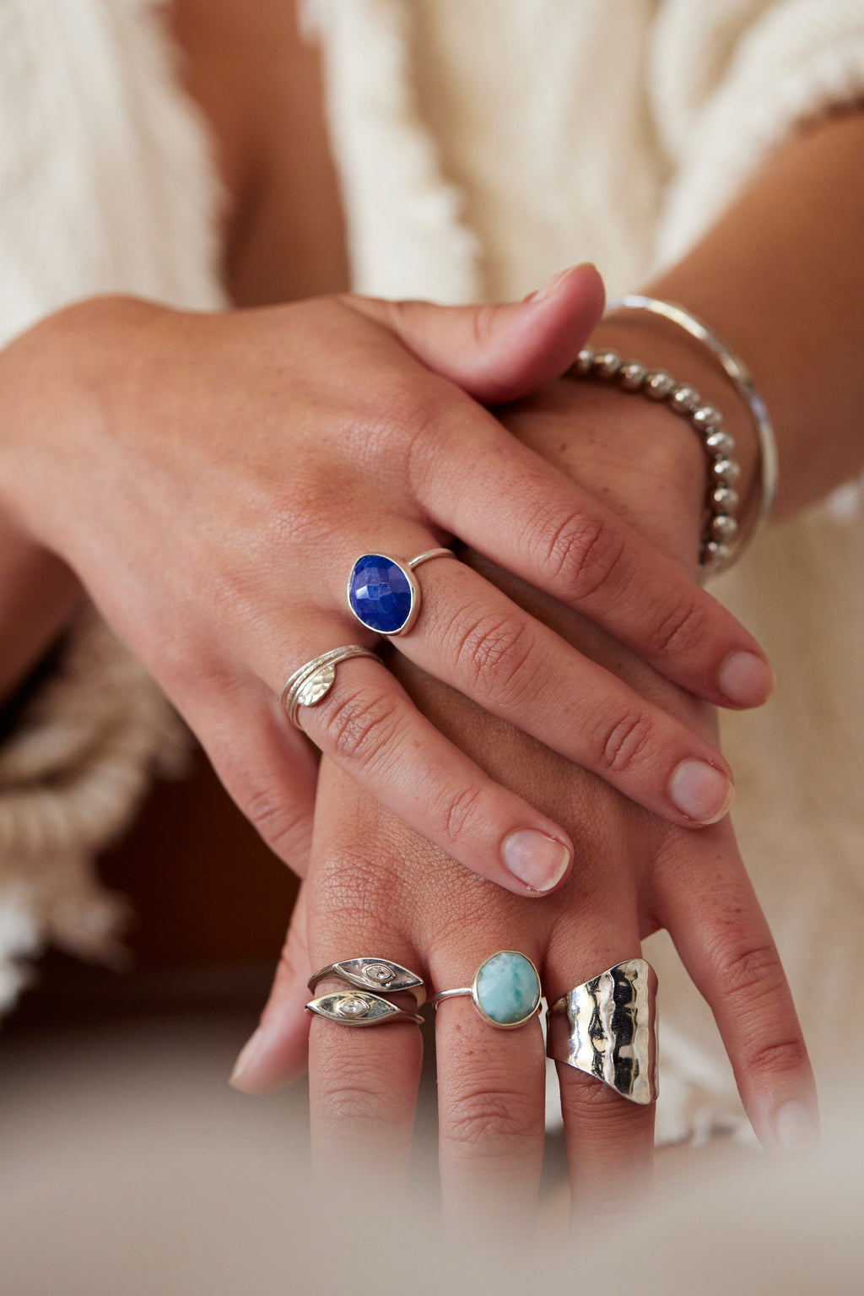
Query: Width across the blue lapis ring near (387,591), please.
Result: 0.016 m.
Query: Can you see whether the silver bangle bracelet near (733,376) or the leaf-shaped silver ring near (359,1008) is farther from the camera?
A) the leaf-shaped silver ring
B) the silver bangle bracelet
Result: B
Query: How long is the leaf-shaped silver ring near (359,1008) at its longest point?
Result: 0.018 m.
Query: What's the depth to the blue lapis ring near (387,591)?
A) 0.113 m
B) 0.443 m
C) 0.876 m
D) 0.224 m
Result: D
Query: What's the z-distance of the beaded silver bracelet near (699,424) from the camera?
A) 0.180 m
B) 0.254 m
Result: B
